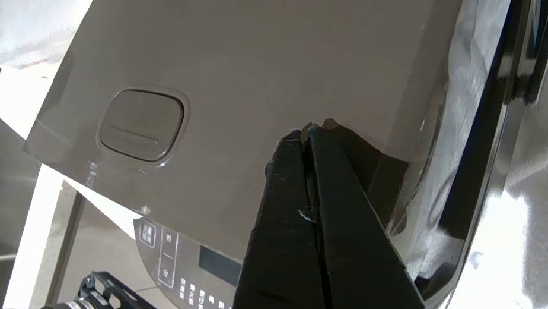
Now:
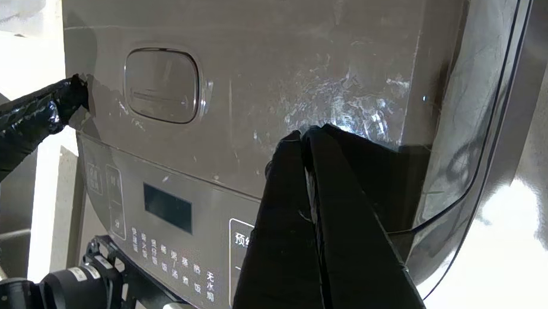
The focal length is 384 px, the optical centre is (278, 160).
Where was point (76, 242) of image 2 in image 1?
[60, 275]
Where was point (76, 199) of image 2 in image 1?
[68, 233]
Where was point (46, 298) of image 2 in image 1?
out of view
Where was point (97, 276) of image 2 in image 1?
out of view
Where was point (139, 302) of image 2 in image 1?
out of view
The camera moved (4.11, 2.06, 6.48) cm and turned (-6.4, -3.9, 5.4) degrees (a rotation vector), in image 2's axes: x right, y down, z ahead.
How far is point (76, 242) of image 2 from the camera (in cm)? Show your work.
Match in image 1: (60, 275)
Lens distortion: small
With the camera's turn undone = (60, 275) rotated by (6.4, 3.9, -5.4) degrees = (108, 244)
Disparity in x = 108 − 76 = 32 px
Pixels from centre = 108 − 278 = -170 px
Depth = (focal length × move right − pixels from centre × move ahead) / disparity = (384 × 4.11 − (-170) × 6.48) / 32 = (1578.24 − (-1101.6)) / 32 = 2679.84 / 32 = 83.7 cm
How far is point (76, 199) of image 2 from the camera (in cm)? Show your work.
Match in image 1: (68, 233)
Lens distortion: small
With the camera's turn undone = (68, 233) rotated by (6.4, 3.9, -5.4) degrees = (109, 205)
Disparity in x = 109 − 76 = 33 px
Pixels from centre = 109 − 278 = -169 px
Depth = (focal length × move right − pixels from centre × move ahead) / disparity = (384 × 4.11 − (-169) × 6.48) / 33 = (1578.24 − (-1095.12)) / 33 = 2673.36 / 33 = 81.0 cm
